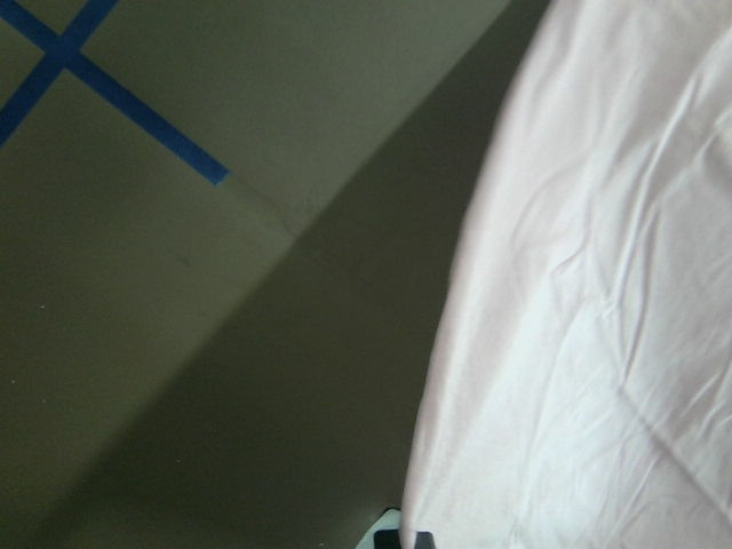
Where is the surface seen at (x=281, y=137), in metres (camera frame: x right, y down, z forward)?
(-0.046, -0.075, 0.286)

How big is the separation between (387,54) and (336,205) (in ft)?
0.287

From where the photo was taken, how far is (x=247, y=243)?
28.8cm

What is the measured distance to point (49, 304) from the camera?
273 millimetres

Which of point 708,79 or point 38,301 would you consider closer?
point 38,301

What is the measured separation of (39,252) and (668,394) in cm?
35.7

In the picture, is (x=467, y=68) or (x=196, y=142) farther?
(x=467, y=68)

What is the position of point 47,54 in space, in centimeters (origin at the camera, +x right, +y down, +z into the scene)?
(-15.8, -11.1, 26.2)

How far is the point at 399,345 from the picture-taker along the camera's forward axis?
30.5 cm

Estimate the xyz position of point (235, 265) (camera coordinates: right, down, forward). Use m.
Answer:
(-0.071, -0.006, 0.288)

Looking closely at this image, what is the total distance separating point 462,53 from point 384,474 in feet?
0.802

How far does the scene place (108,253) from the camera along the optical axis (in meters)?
0.276

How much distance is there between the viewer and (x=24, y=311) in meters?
0.271

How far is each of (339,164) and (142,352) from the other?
14.6 centimetres

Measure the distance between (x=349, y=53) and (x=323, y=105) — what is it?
0.032m

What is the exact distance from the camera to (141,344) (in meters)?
0.283

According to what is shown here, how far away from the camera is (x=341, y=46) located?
0.944ft

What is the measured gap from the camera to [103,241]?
275mm

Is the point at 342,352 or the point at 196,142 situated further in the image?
the point at 342,352

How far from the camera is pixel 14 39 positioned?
0.259 metres

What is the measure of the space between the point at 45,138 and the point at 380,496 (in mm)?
264
